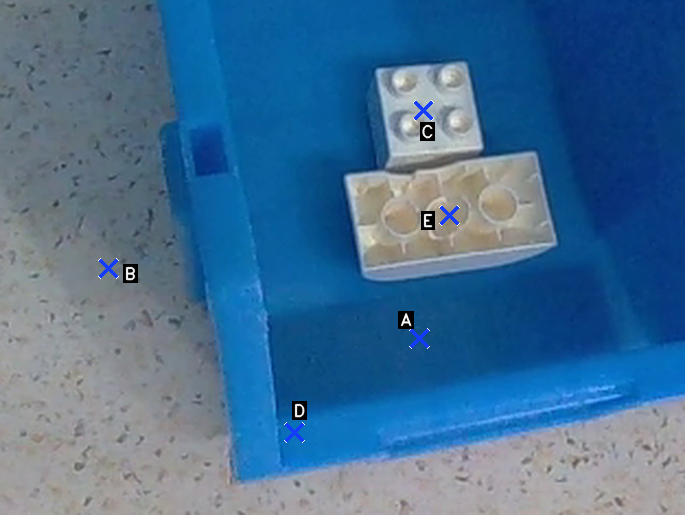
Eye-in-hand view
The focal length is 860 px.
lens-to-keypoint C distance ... 0.291 meters
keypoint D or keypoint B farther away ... keypoint B
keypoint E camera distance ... 0.280 meters
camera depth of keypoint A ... 0.288 meters
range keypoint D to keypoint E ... 0.097 meters
